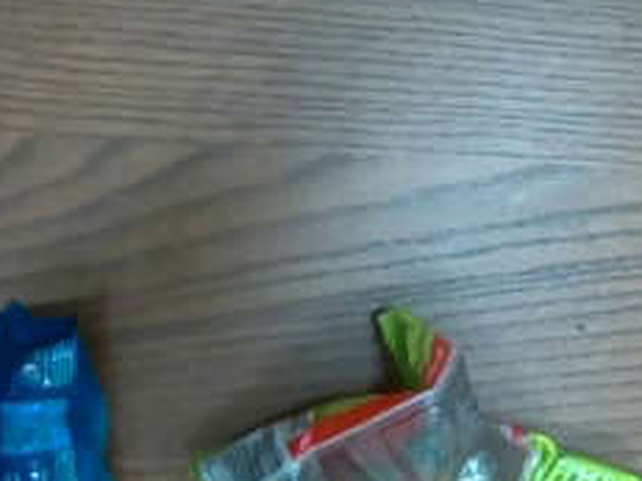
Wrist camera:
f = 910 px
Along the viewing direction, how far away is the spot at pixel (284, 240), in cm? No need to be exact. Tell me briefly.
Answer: The spot at pixel (284, 240) sits 36 cm from the camera.
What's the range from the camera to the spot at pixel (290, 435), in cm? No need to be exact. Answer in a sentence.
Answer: The z-distance from the camera to the spot at pixel (290, 435) is 33 cm.
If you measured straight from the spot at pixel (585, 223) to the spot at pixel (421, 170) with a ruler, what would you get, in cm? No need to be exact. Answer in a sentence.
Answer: Between the spot at pixel (585, 223) and the spot at pixel (421, 170), the distance is 7 cm.
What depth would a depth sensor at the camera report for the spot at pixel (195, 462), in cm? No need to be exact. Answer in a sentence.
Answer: The photo places the spot at pixel (195, 462) at a depth of 36 cm.
